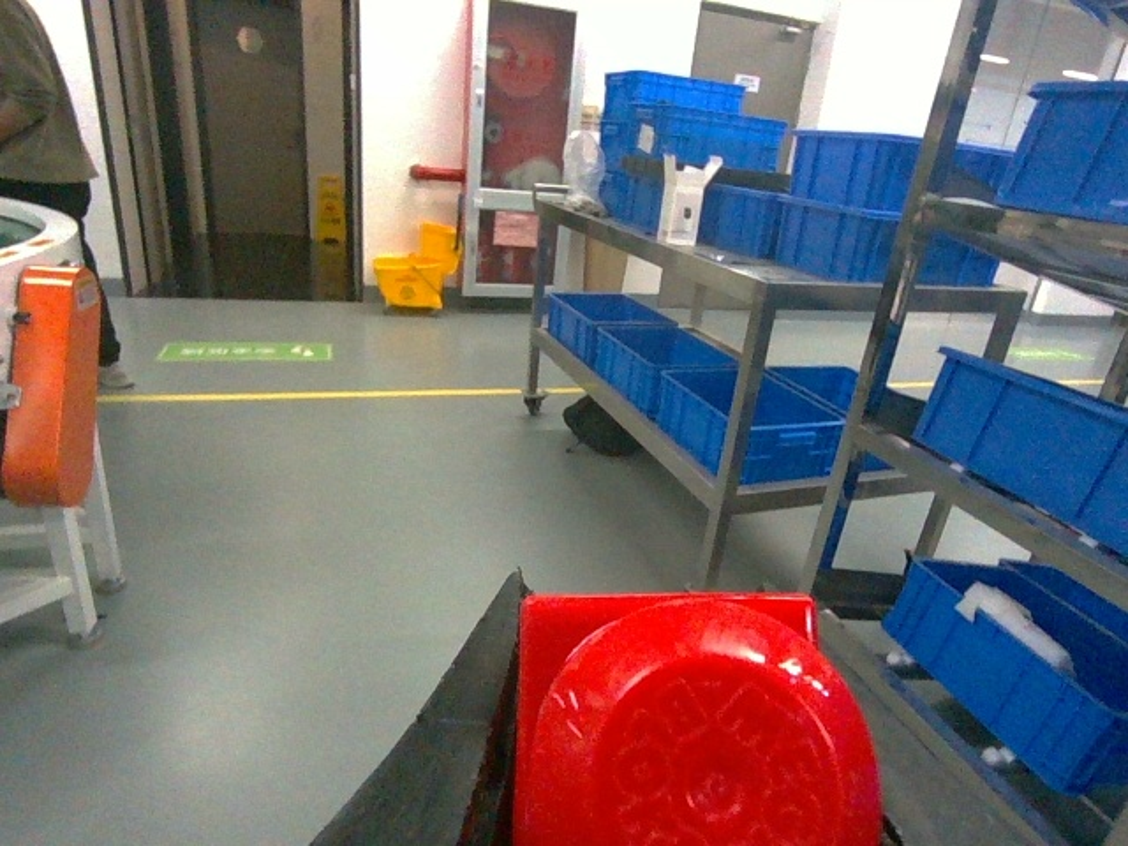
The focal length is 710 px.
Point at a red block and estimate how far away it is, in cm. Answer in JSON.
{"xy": [697, 730], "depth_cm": 6.3}
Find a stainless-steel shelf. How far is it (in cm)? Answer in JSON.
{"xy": [756, 284], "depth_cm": 150.6}
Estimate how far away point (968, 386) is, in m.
1.194
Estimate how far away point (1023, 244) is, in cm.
108.0
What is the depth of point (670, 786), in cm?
6.2
